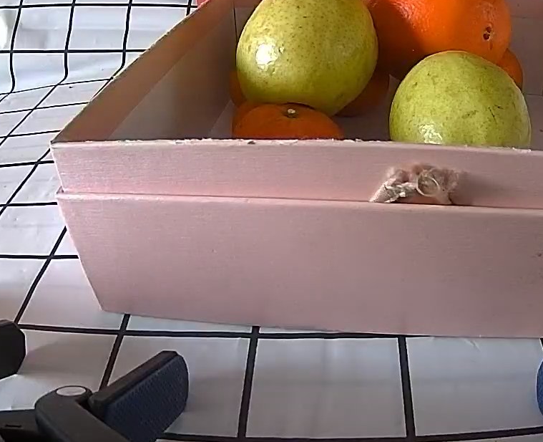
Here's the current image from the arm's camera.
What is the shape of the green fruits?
The green fruits are rounded.

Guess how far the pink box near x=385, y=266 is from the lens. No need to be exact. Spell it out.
fifteen centimetres

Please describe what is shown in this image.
A pink box holding green and orange fruit rests on a white surface patterned with black grid lines, with parts of a dark gripper visible near the bottom edge.

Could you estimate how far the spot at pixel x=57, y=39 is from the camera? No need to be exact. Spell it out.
thirty-nine centimetres

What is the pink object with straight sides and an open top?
A box containing fruit.

